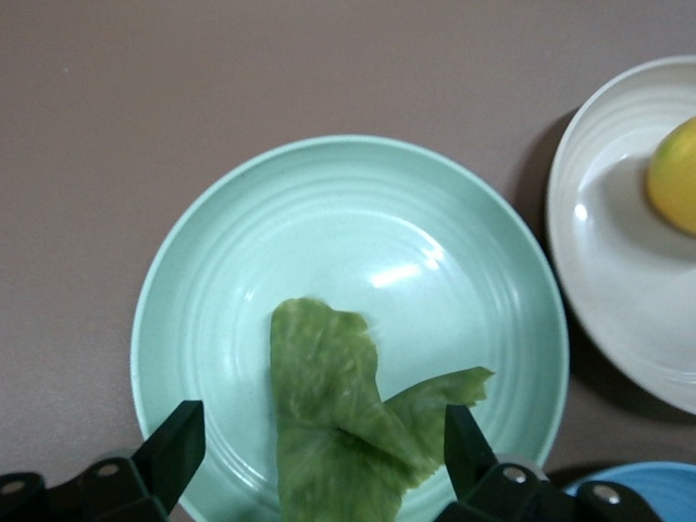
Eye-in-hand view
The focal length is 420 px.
(1) What's the range from the camera to the spot at pixel (463, 479), in mm? Digits only.
Solution: 124
(2) What's the range from the camera to the spot at pixel (374, 351), in mm? Digits only.
Solution: 200
(3) What's the range from the camera to the spot at pixel (176, 177), in mm? Digits only.
Solution: 219
(4) What's the range from the camera to the spot at pixel (269, 331), in mm? Digits only.
Solution: 202
(5) What's the range from the camera to the spot at pixel (305, 146), in mm? Digits only.
Solution: 199
(6) What's the range from the camera to the spot at pixel (507, 157), in mm? Digits only.
Solution: 244
(7) Guess how far the spot at pixel (546, 301) is from the lens. In mm, please. Digits only.
Solution: 205
(8) How long would a straight line from the spot at pixel (176, 177) to the spot at pixel (305, 146) be, in mm? Digits only.
Solution: 73
